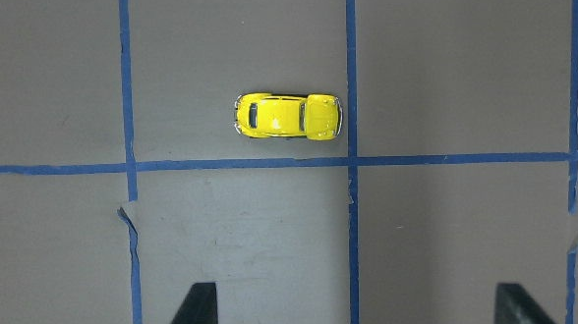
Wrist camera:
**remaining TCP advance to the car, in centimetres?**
Estimated 31.6 centimetres.

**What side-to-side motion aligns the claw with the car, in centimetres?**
4.4 centimetres to the left, roughly.

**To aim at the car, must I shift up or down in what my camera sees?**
Direction: up.

